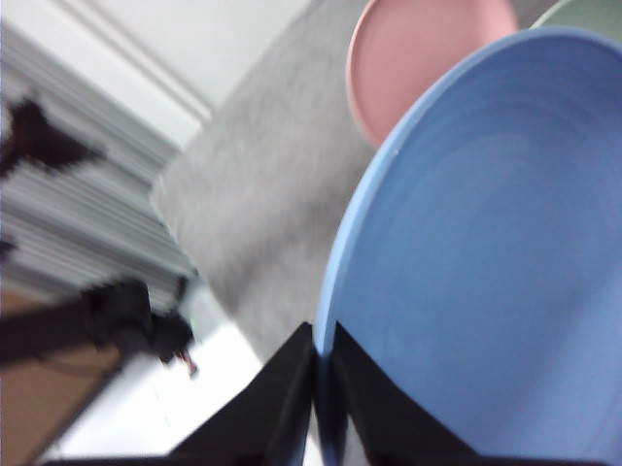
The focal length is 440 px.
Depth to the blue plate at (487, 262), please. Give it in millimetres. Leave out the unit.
147
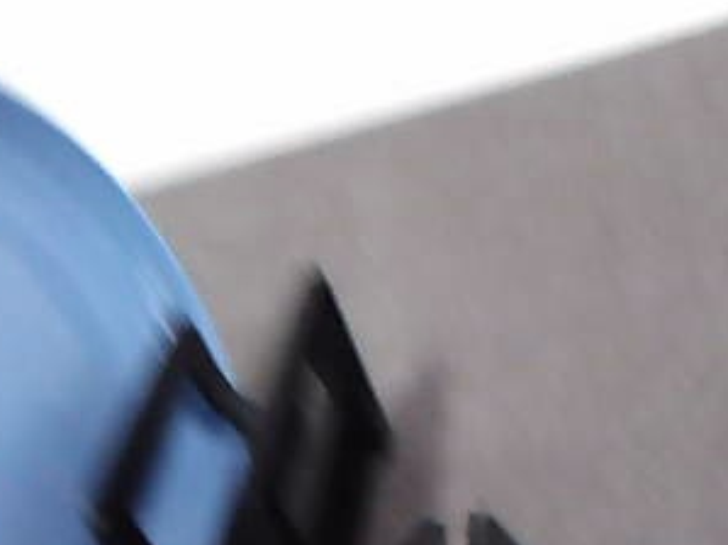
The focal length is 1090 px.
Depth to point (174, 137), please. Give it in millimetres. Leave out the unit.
771
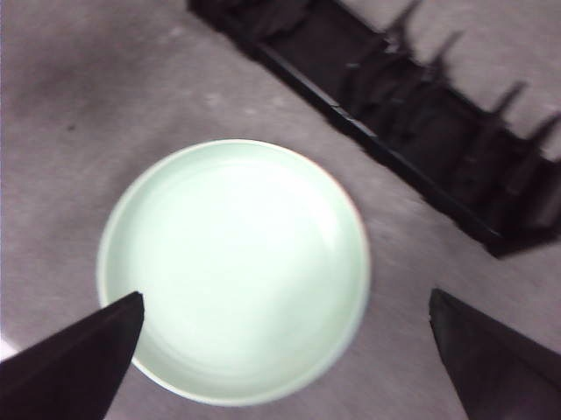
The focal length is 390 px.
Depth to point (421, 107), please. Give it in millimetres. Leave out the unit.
390
